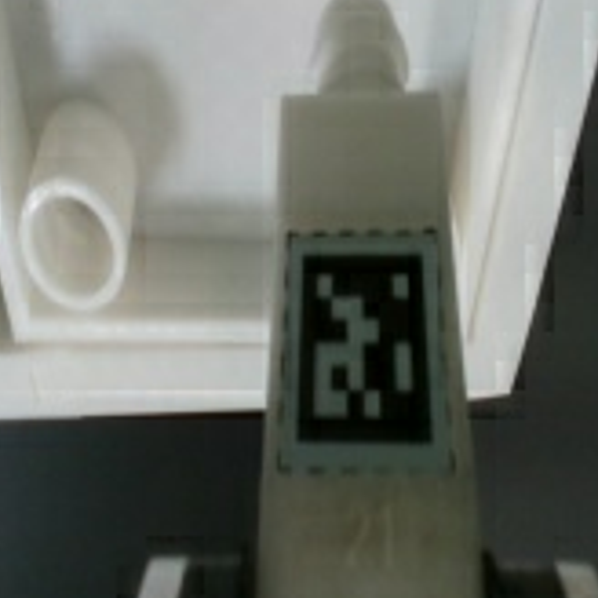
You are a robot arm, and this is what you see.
* **more distant of the spot at pixel (x=89, y=505) / the spot at pixel (x=490, y=300):** The spot at pixel (x=89, y=505)
* **range to the spot at pixel (x=60, y=537):** 0.31 m
* **estimated 3D distance, the spot at pixel (x=60, y=537) to the spot at pixel (x=30, y=151):** 0.15 m
* **the spot at pixel (x=23, y=133) vs the spot at pixel (x=581, y=505) nearer:** The spot at pixel (x=23, y=133)
* **the spot at pixel (x=30, y=151) range from camera:** 0.21 m
* **depth reading for the spot at pixel (x=264, y=180):** 0.22 m
* **the spot at pixel (x=490, y=300) distance from the spot at pixel (x=264, y=180):** 0.09 m
